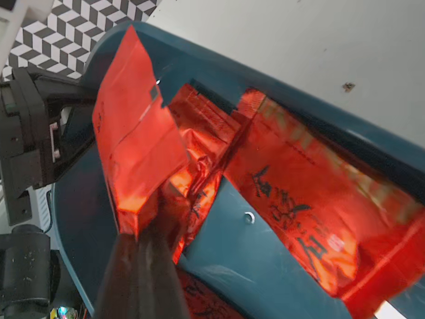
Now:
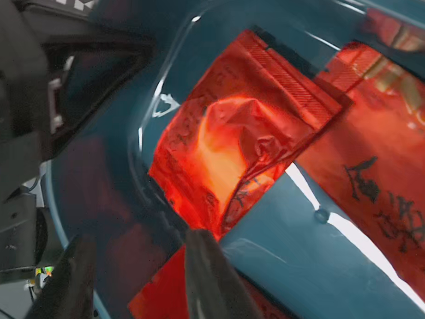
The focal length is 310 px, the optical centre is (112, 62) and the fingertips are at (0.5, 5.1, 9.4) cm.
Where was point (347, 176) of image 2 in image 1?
[252, 181]
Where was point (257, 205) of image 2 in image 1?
[209, 215]
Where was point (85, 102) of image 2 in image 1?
[77, 143]
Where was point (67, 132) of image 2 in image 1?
[64, 162]
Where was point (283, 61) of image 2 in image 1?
[207, 101]
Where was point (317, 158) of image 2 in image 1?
[236, 171]
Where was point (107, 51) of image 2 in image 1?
[91, 105]
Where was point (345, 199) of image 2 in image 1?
[252, 198]
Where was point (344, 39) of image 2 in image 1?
[244, 87]
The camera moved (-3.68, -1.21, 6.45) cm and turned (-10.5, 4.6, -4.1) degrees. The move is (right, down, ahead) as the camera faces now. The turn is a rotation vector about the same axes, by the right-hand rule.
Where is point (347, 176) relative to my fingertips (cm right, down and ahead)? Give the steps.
Same point in image 1: (252, 181)
Lens distortion: small
With the camera's turn undone = (252, 181) rotated by (10.5, -4.6, 4.1) degrees = (211, 125)
Parallax in x = 211 − 347 = -136 px
Pixels from centre = 211 − 112 = 99 px
Depth = (focal length × move right − pixels from centre × move ahead) / parallax = (310 × (-3.68) − 99 × 6.45) / (-136) = (-1140.8 − 638.55) / (-136) = -1779.35 / (-136) = 13.1 cm
Right of the camera ≈ 9.9 cm
Down from the camera ≈ 4.5 cm
From the fingertips = (right, down, depth) − fingertips = (9.9, 4.5, 13.1) − (0.5, 5.1, 9.4) = (9.4, -0.6, 3.7) cm
Is that point where the fingertips would close? no
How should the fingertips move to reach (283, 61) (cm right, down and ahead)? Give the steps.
Same point in image 1: (207, 101)
Lens distortion: small
With the camera's turn undone = (207, 101) rotated by (10.5, -4.6, 4.1) degrees = (179, 49)
Parallax in x = 179 − 283 = -104 px
Pixels from centre = 179 − 112 = 67 px
Depth = (focal length × move right − pixels from centre × move ahead) / parallax = (310 × (-3.68) − 67 × 6.45) / (-104) = (-1140.8 − 432.15) / (-104) = -1572.95 / (-104) = 15.1 cm
Right of the camera = (x − centre x) × depth / focal length = (283 − 112) × 15.1 / 310 = 8.3 cm
Down from the camera = (y − centre y) × depth / focal length = (61 − 62) × 15.1 / 310 = 0.0 cm
From the fingertips = (right, down, depth) − fingertips = (8.3, 0.0, 15.1) − (0.5, 5.1, 9.4) = (7.8, -5.1, 5.7) cm
Is that point where the fingertips would close? no
